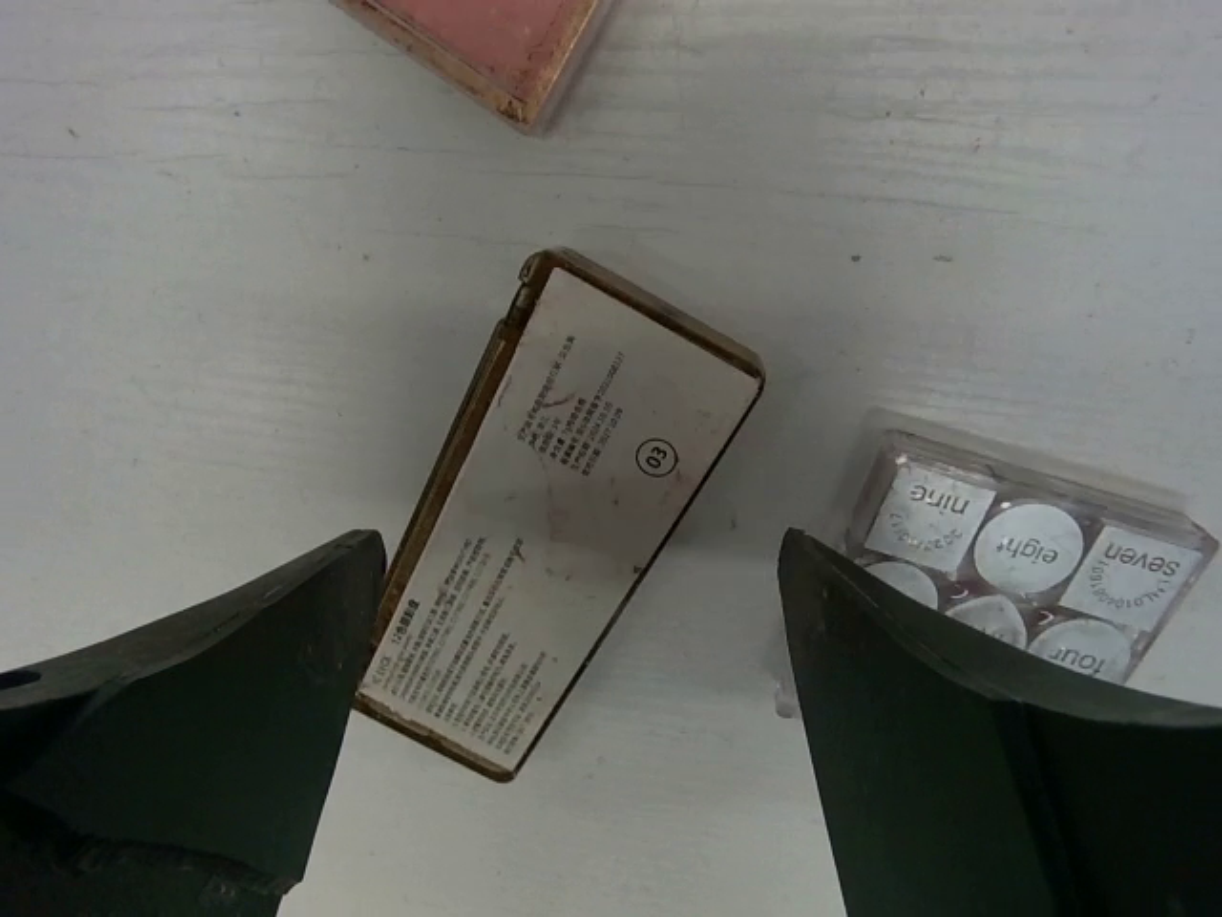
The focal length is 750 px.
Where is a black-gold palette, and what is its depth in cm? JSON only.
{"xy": [554, 593], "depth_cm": 17.0}
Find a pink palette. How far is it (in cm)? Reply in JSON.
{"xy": [493, 35], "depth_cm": 13.1}
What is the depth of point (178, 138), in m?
0.15
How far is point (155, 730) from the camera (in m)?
0.08
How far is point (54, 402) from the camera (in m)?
0.18
